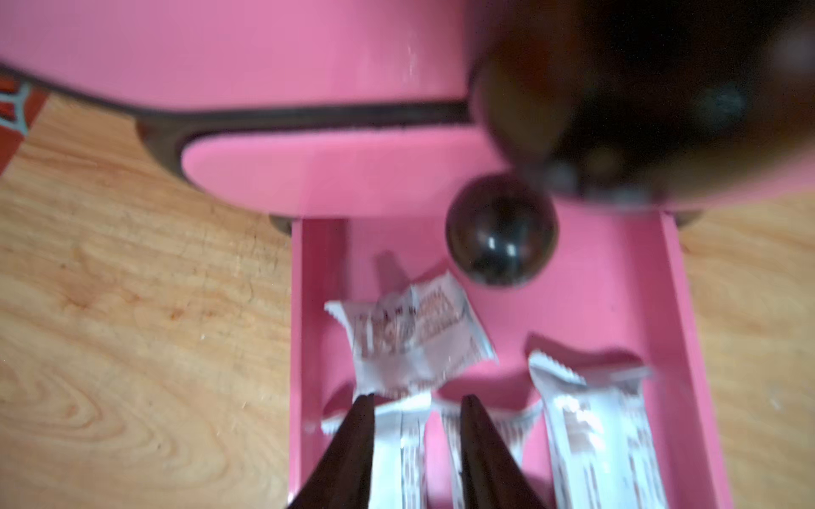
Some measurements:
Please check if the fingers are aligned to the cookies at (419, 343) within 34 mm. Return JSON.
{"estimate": true}
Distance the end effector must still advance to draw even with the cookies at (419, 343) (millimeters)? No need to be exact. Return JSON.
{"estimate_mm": 44}
